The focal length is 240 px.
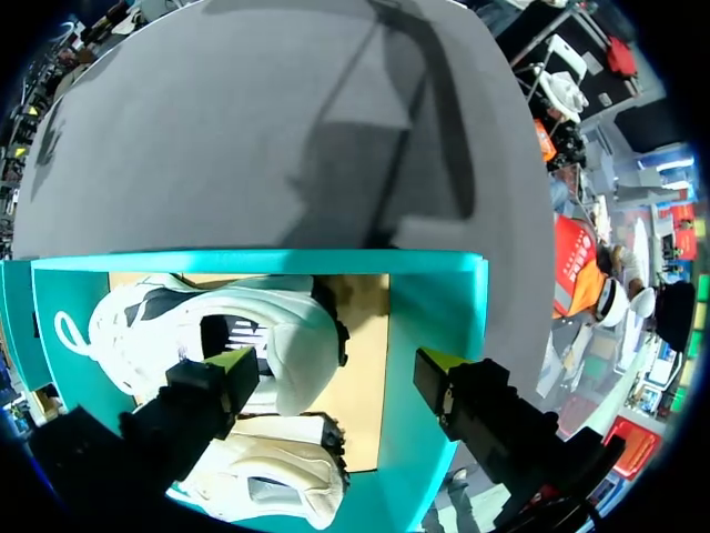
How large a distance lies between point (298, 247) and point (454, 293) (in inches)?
6.07

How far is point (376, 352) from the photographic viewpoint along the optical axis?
221 millimetres

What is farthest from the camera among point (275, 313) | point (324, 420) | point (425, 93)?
point (425, 93)

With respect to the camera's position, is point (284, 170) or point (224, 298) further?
point (284, 170)

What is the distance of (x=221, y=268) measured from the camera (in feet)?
0.257

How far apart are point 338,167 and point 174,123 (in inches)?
9.12

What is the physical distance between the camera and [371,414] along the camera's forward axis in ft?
0.731

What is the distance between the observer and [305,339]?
0.368 ft

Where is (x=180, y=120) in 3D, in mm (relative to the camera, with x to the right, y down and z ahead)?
(-212, -185, 204)

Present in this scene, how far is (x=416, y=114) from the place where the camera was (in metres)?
0.228

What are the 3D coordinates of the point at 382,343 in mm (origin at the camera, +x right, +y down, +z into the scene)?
(37, 79, 221)

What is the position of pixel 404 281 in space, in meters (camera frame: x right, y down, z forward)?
(0.047, 0.014, 0.181)

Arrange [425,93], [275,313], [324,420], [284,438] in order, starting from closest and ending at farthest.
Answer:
[275,313] → [284,438] → [324,420] → [425,93]

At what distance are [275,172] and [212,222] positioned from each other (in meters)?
0.083

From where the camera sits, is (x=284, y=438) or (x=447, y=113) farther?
(x=447, y=113)

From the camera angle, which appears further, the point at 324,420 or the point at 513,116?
the point at 513,116

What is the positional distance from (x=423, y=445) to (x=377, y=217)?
203 mm

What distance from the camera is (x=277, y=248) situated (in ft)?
0.721

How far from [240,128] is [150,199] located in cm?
14.0

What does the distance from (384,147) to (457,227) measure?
4.60 inches

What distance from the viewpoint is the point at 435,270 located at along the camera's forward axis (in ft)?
0.278

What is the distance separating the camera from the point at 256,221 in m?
0.217

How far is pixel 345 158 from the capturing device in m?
0.223
